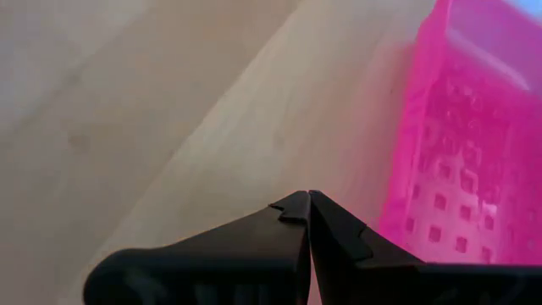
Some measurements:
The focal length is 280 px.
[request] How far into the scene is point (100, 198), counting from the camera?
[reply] 100 mm.
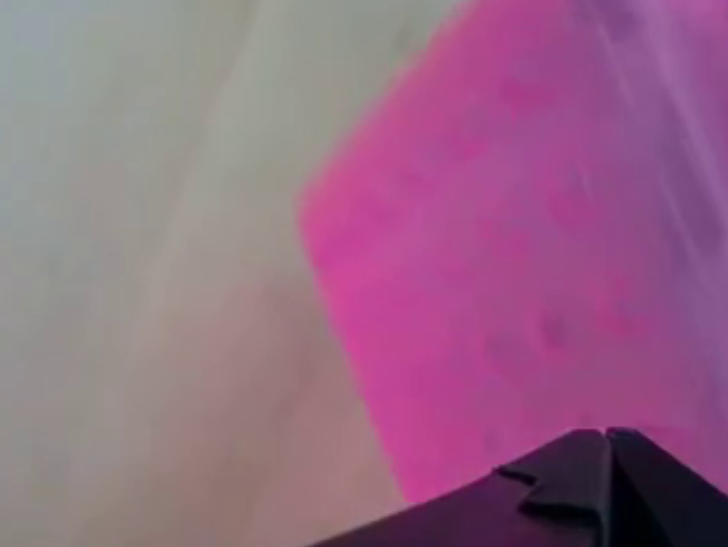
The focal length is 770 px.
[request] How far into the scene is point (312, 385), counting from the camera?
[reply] 219 mm.
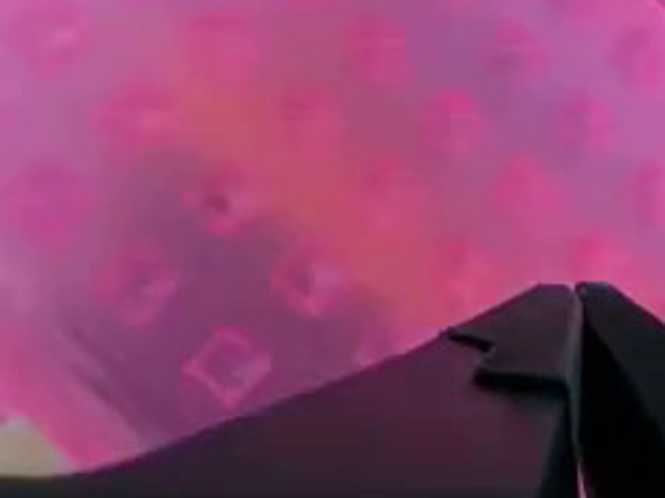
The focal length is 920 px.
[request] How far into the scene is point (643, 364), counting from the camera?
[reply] 80 mm.
